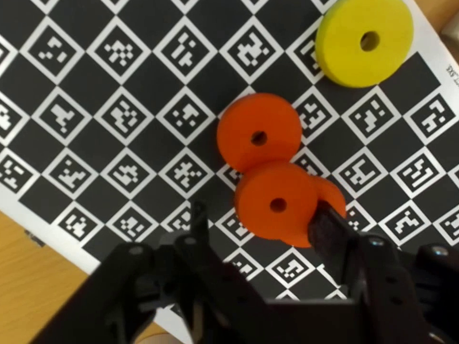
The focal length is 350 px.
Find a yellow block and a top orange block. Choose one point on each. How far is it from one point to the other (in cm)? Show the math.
Yellow block: pixel (366, 57), depth ≈ 14.0 cm
Top orange block: pixel (266, 193), depth ≈ 15.1 cm
Offset across the image ≈ 6.7 cm
Depth offset = 15.1 - 14.0 = 1.1 cm
Distance = √(offset across the image² + depth offset²) = √(6.7² + 1.1²) = 6.8 cm
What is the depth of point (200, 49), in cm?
14.9
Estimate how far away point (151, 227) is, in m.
0.18
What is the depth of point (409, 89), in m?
0.15
